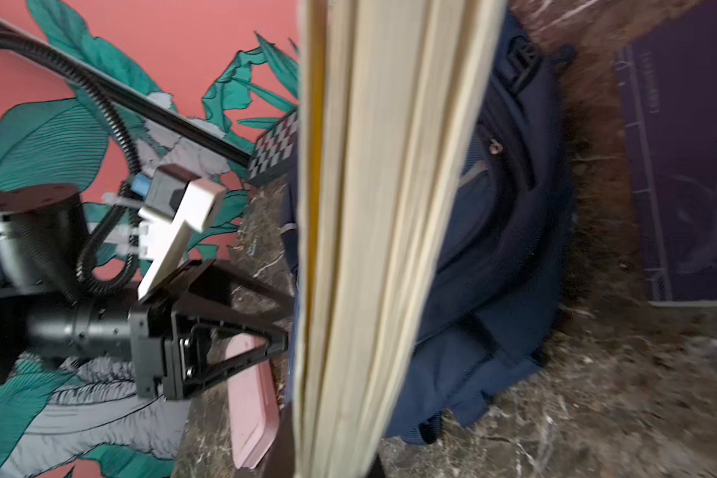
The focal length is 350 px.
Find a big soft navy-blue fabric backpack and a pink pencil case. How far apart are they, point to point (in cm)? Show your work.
Big soft navy-blue fabric backpack: at (496, 286), depth ~ 24.5 cm
Pink pencil case: at (254, 409), depth ~ 47.8 cm
Offset across the image ~ 28.9 cm
Depth offset = 47.8 - 24.5 = 23.3 cm
Distance = sqrt(offset across the image**2 + depth offset**2) = sqrt(28.9**2 + 23.3**2) = 37.1 cm
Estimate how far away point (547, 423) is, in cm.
23.5
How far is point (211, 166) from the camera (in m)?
0.93
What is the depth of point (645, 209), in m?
0.23
